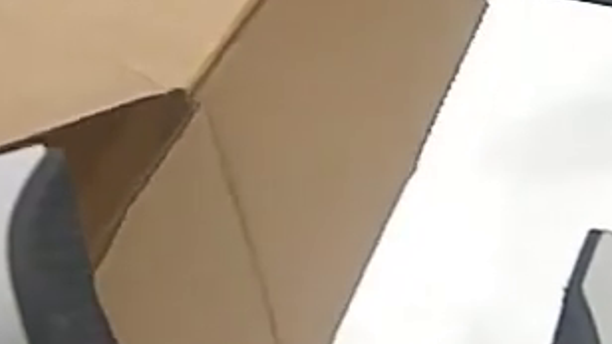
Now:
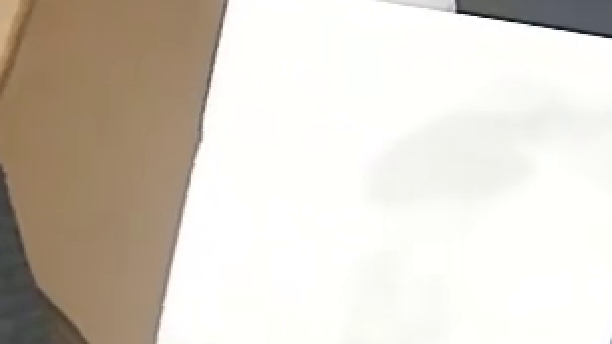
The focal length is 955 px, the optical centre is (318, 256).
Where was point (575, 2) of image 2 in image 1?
out of view
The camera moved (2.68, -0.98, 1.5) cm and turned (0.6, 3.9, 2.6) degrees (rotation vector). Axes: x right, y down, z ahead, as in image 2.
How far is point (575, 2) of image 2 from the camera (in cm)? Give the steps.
Match in image 1: out of view, so can't triangulate
Depth by eye: about 129.5 cm
